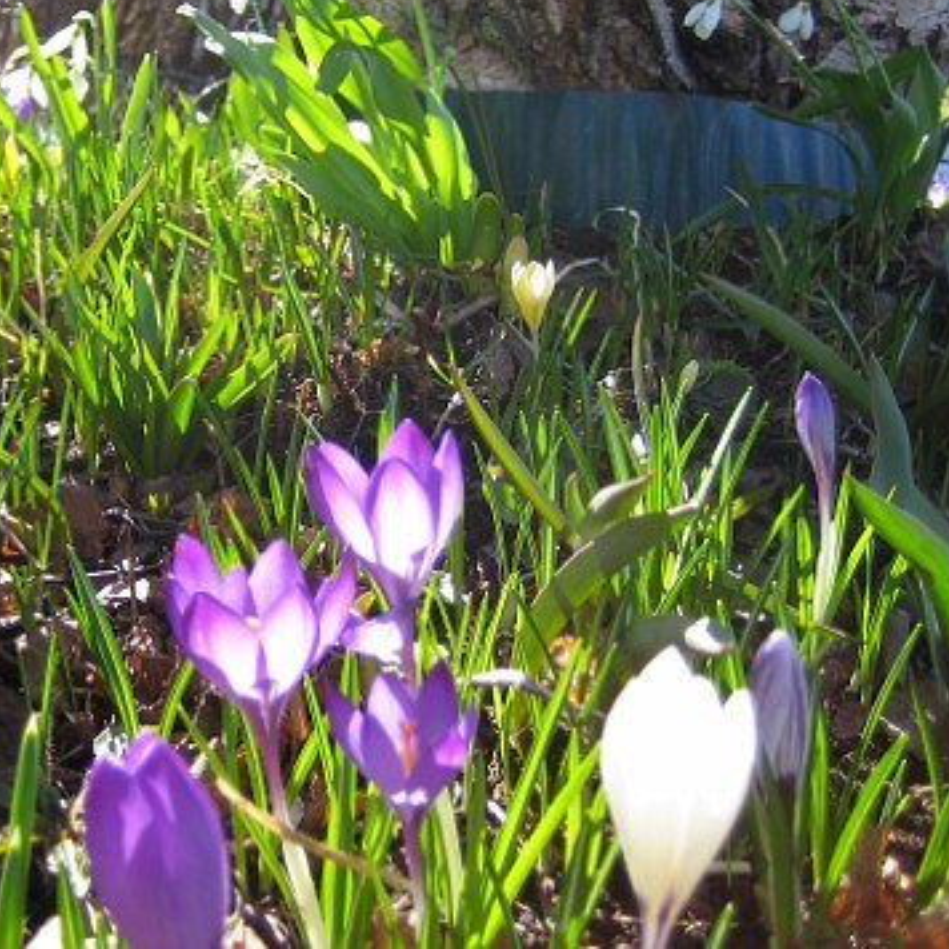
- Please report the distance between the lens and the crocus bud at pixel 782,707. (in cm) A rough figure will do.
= 56
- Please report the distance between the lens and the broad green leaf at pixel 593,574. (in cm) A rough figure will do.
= 66
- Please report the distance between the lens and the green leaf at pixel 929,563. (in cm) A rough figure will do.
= 62
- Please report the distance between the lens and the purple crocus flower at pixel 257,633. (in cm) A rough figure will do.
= 53
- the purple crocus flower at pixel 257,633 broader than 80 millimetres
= No
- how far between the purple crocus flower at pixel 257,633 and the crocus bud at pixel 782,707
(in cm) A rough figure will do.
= 13
